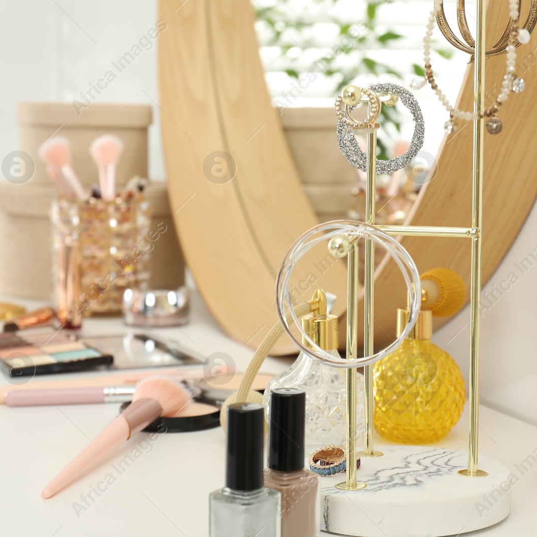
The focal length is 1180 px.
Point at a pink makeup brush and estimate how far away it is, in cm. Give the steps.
Location: (125, 427)
Edges: (41, 496), (179, 383)
Size in the image = sqrt((179 - 41)^2 + (496 - 383)^2) = 178 px
True size ≈ 13.0 cm
Depth = focal length * true size / size in the image = 1180 * 13.0 / 178 = 86.2 cm
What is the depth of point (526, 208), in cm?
90.4
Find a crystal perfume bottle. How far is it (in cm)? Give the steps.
Location: (320, 384)
Edges: (316, 292), (325, 445)
Size in the image = sqrt((325 - 316)^2 + (445 - 292)^2) = 153 px
True size ≈ 10.8 cm
Depth = focal length * true size / size in the image = 1180 * 10.8 / 153 = 83.3 cm
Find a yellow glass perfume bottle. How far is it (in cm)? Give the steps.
Location: (419, 378)
Edges: (407, 443), (440, 269)
Size in the image = sqrt((440 - 407)^2 + (443 - 269)^2) = 177 px
True size ≈ 12.7 cm
Depth = focal length * true size / size in the image = 1180 * 12.7 / 177 = 84.7 cm
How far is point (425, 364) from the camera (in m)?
0.843
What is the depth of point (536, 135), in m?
0.869
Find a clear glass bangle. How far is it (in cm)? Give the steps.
Location: (353, 236)
Edges: (293, 342), (390, 236)
Size in the image = sqrt((390 - 293)^2 + (342 - 236)^2) = 144 px
True size ≈ 8.3 cm
Depth = focal length * true size / size in the image = 1180 * 8.3 / 144 = 68.0 cm
